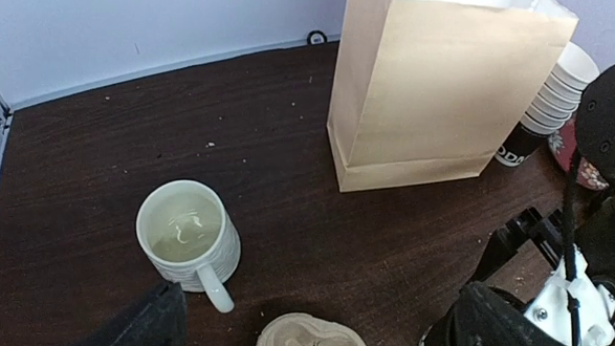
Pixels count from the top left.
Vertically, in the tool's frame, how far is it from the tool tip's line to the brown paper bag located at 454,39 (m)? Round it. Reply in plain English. Estimate: 0.04 metres up.
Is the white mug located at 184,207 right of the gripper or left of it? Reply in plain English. left
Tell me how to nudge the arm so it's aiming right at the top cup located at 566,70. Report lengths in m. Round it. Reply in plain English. That's 0.29 metres right and 0.00 metres up.
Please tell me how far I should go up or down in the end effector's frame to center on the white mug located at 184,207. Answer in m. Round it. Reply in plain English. Shift 0.14 metres down.
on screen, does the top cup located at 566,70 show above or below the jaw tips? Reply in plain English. In the camera image, the top cup located at 566,70 is above the jaw tips.
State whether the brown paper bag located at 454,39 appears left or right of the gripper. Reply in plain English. That's right.
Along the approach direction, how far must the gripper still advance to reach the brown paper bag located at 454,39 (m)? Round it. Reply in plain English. Approx. 0.21 metres.
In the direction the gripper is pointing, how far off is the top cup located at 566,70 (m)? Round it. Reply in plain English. It's 0.28 metres.
